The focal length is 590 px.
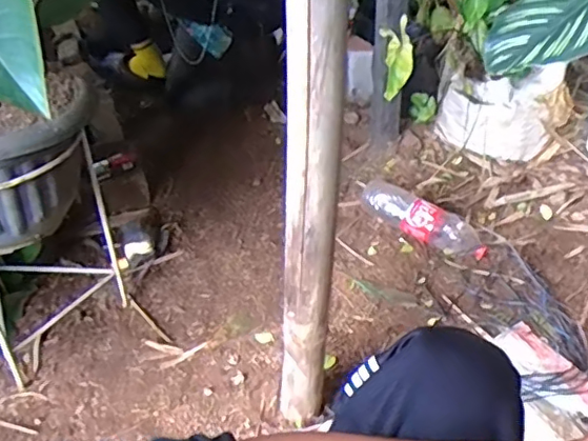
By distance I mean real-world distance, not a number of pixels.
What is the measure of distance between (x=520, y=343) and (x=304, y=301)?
1.695ft

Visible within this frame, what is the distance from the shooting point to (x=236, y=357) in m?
1.101

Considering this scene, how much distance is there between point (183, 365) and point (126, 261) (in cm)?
31.6

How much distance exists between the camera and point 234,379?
105.7cm

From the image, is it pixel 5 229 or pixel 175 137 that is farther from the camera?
pixel 175 137

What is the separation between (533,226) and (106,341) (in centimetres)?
101.0

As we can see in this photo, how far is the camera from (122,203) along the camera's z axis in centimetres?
137.8

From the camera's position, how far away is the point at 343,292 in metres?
1.246

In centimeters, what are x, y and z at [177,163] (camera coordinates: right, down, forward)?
(-32.5, -15.8, 165.1)

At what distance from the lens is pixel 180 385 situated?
3.458ft

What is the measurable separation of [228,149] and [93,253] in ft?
1.796

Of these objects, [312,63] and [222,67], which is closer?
[312,63]

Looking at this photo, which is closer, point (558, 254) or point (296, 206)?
point (296, 206)

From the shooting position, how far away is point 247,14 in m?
1.646

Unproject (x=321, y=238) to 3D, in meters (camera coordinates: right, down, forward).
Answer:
(0.034, 0.022, 0.737)

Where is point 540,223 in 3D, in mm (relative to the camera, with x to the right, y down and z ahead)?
(609, 8, 1432)

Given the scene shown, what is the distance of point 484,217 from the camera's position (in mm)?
1477

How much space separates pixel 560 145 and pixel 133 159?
1189mm

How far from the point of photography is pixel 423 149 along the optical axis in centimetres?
172.1

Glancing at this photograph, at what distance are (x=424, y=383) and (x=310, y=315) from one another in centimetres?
36.8

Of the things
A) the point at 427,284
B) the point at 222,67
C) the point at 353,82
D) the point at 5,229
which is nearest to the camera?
the point at 5,229

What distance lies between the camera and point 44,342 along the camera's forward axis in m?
1.101

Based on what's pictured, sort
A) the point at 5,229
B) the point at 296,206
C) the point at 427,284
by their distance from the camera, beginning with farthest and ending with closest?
the point at 427,284, the point at 5,229, the point at 296,206
